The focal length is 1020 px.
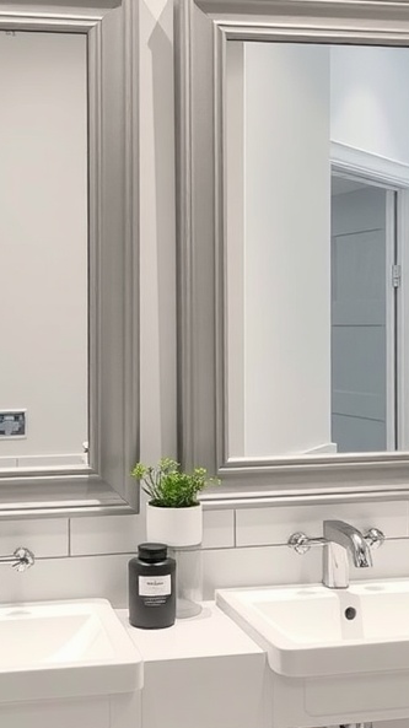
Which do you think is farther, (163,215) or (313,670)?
(163,215)

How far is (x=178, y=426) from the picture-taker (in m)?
2.02

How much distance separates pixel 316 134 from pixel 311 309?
36 cm

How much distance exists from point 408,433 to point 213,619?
1.90 ft

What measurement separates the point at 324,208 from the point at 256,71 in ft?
0.99

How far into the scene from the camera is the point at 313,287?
209cm

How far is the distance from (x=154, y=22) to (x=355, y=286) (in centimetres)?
66

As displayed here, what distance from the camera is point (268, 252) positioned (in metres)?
2.06

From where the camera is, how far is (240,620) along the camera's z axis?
188 cm

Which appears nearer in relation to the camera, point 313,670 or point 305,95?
point 313,670

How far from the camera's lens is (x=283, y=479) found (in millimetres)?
2068

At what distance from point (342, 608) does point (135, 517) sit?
1.43ft

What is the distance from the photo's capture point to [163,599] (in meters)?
1.84

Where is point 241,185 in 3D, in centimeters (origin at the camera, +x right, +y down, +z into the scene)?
(7, -35, 204)

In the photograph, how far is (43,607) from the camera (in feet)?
6.28

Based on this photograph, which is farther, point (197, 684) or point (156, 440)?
point (156, 440)

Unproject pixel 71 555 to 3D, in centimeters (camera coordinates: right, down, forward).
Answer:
(-26, 37, 198)

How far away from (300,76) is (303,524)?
90cm

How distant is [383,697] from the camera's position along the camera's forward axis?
5.66 feet

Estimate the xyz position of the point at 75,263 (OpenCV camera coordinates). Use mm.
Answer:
(-249, -194, 1967)

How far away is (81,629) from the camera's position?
6.05 feet
